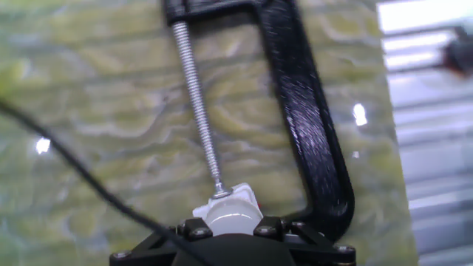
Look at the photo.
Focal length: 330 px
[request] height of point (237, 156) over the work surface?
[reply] Its height is 0.0 inches.
